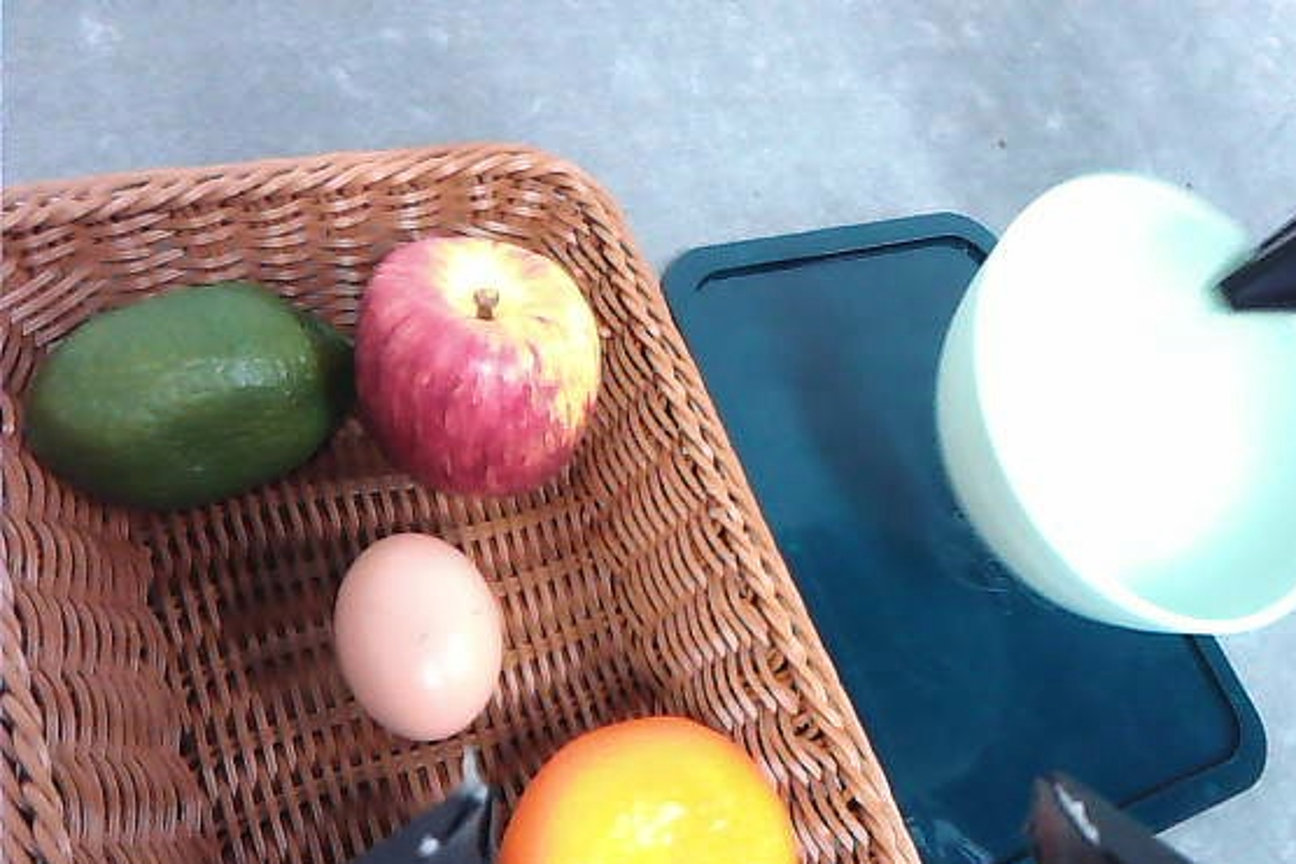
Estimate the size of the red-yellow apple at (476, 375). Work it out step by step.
Actual size ≈ 7.5 cm
Opposite edges: (476, 238), (476, 492)
Size in the image = 492 − 238 = 254 px
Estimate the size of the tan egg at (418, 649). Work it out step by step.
Actual size ≈ 5.7 cm
Opposite edges: (418, 534), (418, 739)
Size in the image = 739 − 534 = 205 px
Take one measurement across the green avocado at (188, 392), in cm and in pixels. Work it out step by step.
Actual size ≈ 5.7 cm
Opposite edges: (161, 293), (218, 500)
Size in the image = √((218 − 161)² + (500 − 293)²) = 215 px
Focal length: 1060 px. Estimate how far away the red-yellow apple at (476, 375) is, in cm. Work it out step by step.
Distance = focal length × actual size / size in the image = 1060 × 7.5 / 254 = 31.3 cm
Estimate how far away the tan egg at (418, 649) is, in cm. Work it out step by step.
Distance = focal length × actual size / size in the image = 1060 × 5.7 / 205 = 29.5 cm
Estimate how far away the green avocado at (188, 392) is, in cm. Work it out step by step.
Distance = focal length × actual size / size in the image = 1060 × 5.7 / 215 = 28.1 cm
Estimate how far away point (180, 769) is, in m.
0.284
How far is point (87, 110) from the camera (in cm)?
37.1
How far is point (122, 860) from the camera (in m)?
0.245
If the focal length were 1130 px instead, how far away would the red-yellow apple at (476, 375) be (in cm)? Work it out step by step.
Distance = focal length × actual size / size in the image = 1130 × 7.5 / 254 = 33.4 cm
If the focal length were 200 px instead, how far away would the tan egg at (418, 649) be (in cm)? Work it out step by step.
Distance = focal length × actual size / size in the image = 200 × 5.7 / 205 = 5.6 cm
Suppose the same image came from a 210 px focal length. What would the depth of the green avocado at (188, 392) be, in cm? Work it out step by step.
Distance = focal length × actual size / size in the image = 210 × 5.7 / 215 = 5.6 cm
